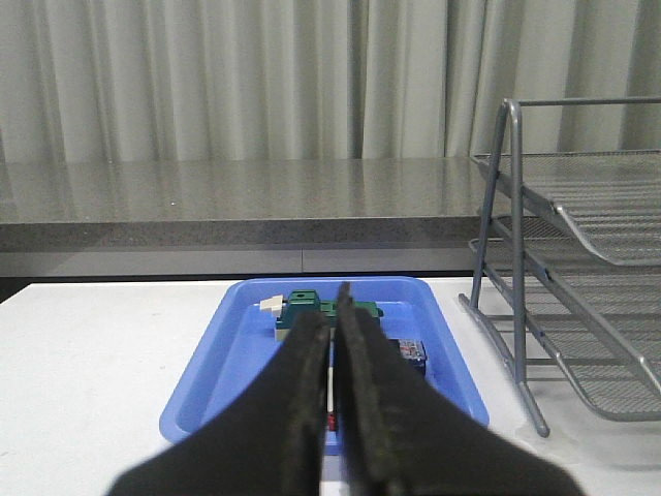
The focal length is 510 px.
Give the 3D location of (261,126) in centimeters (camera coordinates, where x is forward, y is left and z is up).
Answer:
(129.3, 17.8, 25.1)

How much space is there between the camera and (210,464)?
0.200ft

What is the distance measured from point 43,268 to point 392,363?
32.14 inches

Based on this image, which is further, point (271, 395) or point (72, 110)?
point (72, 110)

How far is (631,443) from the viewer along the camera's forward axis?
1.340 feet

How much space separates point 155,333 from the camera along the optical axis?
0.611 m

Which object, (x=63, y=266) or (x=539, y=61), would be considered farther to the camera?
(x=539, y=61)

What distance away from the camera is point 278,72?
1.241m

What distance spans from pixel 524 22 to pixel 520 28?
0.016 meters

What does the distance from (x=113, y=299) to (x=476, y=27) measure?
3.218ft

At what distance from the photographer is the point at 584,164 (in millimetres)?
660

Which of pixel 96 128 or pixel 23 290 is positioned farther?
pixel 96 128

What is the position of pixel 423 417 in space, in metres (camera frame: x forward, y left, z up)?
(0.072, -0.013, -0.027)

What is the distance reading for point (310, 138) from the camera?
129.3cm

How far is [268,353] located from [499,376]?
0.791 feet

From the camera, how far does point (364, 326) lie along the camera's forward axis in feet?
0.359

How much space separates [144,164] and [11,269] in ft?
1.728

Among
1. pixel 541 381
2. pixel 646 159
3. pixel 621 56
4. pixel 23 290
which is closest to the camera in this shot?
pixel 541 381

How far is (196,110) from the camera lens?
127.4 cm

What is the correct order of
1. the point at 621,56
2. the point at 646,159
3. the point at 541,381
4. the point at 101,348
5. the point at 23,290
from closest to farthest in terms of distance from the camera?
1. the point at 541,381
2. the point at 101,348
3. the point at 646,159
4. the point at 23,290
5. the point at 621,56

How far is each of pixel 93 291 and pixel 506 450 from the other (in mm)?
766

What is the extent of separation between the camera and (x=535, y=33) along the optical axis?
123.0 cm

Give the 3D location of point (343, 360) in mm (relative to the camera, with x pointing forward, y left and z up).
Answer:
(106, -3, -28)
